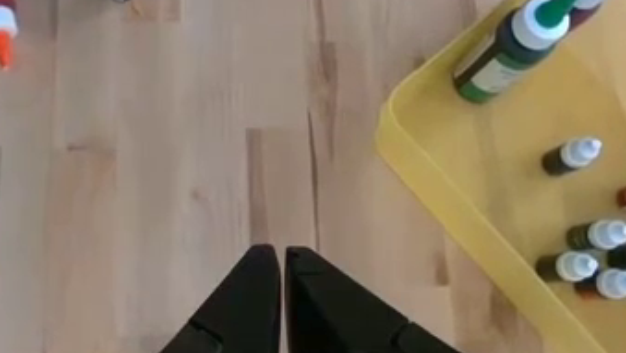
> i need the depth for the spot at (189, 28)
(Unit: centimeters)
42.2 centimeters
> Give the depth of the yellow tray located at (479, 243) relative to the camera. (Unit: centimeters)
38.8 centimeters
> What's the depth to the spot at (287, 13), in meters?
0.439 meters
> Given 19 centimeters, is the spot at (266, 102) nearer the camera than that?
no
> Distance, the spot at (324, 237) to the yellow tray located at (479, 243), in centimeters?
9.7 centimeters
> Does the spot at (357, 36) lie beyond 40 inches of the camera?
no
